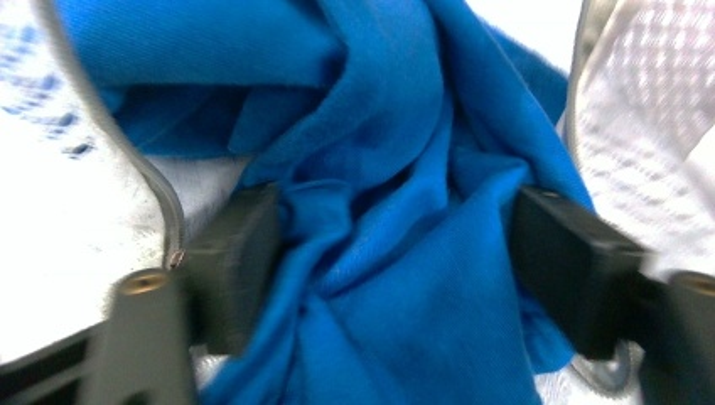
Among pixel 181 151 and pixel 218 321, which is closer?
pixel 218 321

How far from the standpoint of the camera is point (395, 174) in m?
0.11

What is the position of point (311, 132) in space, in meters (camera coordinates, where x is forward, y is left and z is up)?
(0.089, 0.011, 0.017)

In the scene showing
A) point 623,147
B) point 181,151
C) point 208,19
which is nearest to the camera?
point 208,19

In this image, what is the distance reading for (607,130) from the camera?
0.14m

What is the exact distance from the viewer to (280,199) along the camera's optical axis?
0.10 meters

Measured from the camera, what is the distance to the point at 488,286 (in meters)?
0.09

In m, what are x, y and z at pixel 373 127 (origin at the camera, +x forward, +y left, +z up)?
(0.093, -0.004, 0.019)

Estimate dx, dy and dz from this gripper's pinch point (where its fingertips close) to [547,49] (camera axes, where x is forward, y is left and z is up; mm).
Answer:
(41, -71, 73)

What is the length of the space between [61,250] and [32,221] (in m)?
0.01

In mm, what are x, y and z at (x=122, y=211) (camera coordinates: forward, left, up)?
(93, 60, -2)

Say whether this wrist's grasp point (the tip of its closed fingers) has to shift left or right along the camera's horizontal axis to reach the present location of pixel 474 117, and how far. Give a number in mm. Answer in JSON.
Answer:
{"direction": "right", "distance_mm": 23}

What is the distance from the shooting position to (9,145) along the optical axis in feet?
0.36

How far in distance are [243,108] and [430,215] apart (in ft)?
0.18

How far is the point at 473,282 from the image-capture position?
0.09 metres

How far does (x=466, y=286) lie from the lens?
87 mm

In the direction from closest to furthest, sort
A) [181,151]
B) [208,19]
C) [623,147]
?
1. [208,19]
2. [181,151]
3. [623,147]

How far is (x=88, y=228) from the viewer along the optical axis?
0.10m

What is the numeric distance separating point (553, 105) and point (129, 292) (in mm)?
135

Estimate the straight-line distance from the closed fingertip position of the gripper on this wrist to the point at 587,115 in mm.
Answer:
86

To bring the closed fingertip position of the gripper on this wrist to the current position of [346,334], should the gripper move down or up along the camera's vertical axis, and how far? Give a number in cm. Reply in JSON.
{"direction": "down", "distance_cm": 2.4}

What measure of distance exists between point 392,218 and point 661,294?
0.185 feet

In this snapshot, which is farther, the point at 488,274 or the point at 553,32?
the point at 553,32

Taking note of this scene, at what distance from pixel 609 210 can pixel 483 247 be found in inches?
2.69

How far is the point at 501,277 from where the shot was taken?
8.6cm

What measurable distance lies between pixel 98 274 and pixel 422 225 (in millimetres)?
84
